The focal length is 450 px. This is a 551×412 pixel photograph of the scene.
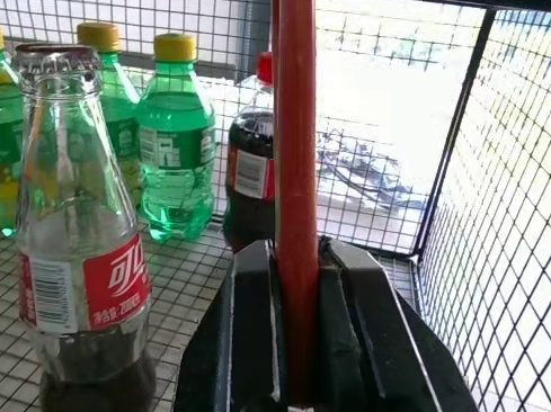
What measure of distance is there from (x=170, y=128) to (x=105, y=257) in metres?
0.154

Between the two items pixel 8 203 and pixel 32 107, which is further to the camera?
pixel 8 203

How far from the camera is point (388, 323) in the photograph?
65 mm

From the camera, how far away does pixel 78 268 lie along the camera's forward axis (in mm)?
169

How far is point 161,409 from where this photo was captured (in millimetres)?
230

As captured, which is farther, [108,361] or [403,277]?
[403,277]

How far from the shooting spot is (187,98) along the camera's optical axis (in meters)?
0.316

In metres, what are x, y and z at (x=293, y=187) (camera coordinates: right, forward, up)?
(0.003, 0.071, 0.003)

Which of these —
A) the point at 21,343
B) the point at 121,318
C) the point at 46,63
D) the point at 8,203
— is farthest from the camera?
the point at 8,203

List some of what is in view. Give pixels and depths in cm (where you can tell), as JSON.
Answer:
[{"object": "opener", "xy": [295, 145], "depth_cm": 7.0}, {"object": "cap", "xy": [56, 56]}]

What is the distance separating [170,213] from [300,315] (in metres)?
0.285

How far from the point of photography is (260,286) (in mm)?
72

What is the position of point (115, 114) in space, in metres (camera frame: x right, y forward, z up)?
(-0.118, 0.321, 0.068)

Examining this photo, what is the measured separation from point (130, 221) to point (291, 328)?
0.429 ft

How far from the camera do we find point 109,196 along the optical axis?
17.5cm

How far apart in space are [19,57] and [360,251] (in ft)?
0.462

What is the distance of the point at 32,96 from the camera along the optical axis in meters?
0.158

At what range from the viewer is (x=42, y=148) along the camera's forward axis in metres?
0.163
